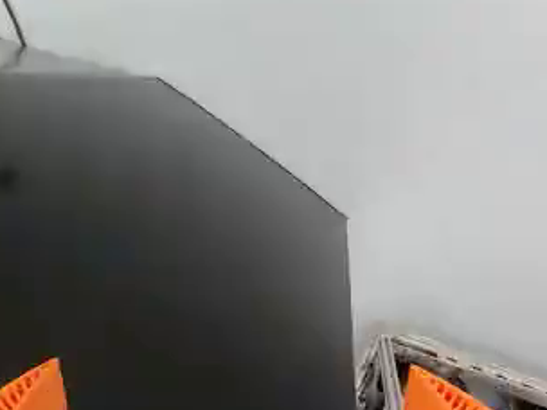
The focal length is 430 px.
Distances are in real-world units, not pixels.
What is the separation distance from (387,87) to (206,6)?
35.9 cm

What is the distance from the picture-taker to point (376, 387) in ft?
2.827

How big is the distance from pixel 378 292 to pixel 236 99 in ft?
1.594

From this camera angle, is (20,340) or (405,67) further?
(405,67)

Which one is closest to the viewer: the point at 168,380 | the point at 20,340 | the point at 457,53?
the point at 20,340

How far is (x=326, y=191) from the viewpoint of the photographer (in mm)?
890

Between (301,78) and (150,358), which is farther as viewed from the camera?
(301,78)

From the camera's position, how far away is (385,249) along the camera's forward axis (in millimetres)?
892

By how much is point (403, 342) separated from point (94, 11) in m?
0.893

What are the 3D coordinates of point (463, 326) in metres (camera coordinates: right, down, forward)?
(0.393, 0.255, 0.896)

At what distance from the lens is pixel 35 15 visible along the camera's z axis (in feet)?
2.945

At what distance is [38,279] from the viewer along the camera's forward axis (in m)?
0.237

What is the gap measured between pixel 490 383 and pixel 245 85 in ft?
2.487

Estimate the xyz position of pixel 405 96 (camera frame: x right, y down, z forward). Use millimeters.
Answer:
(231, -184, 828)

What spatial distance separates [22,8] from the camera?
0.899 metres

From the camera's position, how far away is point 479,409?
14.5 centimetres

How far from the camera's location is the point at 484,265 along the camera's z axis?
2.838 ft
